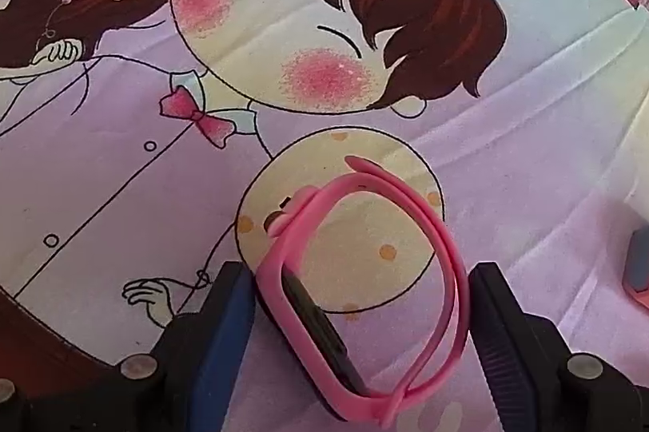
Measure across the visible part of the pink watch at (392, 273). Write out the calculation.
Physical span ≈ 4.7 cm
Edges: (289, 346), (449, 234)
Span in the image = √((449 - 289)² + (346 - 234)²) = 195 px
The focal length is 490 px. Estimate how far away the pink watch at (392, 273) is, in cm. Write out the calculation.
Distance from the camera = focal length · physical span / span in the image = 490 · 4.7 / 195 = 11.8 cm
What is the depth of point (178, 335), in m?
0.083
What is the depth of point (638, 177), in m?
0.203
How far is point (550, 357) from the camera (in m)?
0.078
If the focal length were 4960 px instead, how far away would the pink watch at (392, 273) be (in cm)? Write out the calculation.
Distance from the camera = focal length · physical span / span in the image = 4960 · 4.7 / 195 = 119.5 cm
